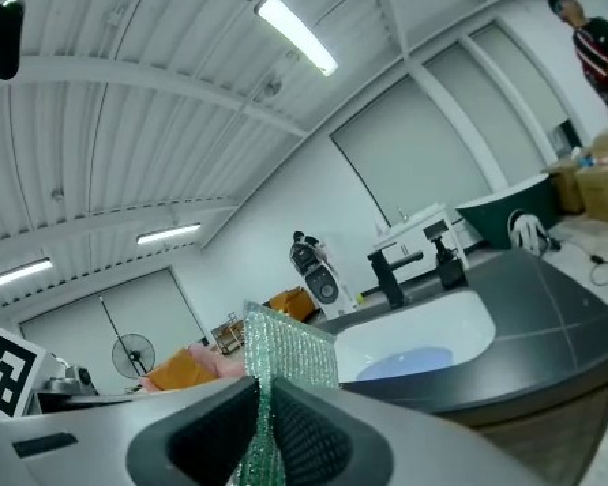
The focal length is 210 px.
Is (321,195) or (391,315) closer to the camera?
(391,315)

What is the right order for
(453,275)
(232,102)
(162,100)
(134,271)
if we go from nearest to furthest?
1. (453,275)
2. (162,100)
3. (232,102)
4. (134,271)

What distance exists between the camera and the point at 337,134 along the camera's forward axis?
3.226 metres

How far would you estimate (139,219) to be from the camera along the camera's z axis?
2291 millimetres

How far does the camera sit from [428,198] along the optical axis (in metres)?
2.789

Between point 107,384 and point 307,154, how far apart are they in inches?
217.24

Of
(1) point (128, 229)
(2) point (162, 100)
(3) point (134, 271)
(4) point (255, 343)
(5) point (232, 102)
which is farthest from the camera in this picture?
(3) point (134, 271)

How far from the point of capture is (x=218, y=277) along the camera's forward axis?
4.930 meters

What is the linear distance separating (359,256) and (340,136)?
1910 mm

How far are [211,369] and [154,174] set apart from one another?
2340 mm

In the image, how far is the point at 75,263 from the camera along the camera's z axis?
2.105 meters

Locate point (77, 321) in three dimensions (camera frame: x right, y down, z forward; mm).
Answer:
(-4181, 1311, 2203)

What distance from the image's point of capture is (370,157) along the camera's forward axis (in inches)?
121.09

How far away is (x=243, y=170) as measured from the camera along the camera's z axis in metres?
3.385

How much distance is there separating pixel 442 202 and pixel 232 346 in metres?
4.566

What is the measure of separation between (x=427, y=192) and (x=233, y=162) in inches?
110.85

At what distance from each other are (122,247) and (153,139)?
7.590 ft

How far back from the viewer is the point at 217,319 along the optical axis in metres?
4.402

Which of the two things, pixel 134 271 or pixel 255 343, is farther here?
pixel 134 271

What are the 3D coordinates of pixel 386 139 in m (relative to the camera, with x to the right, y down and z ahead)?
(1.219, -1.512, 2.917)

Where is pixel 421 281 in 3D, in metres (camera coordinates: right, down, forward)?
(1.563, 0.450, 2.585)

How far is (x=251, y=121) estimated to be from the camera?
2.444 metres

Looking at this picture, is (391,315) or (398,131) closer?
(391,315)
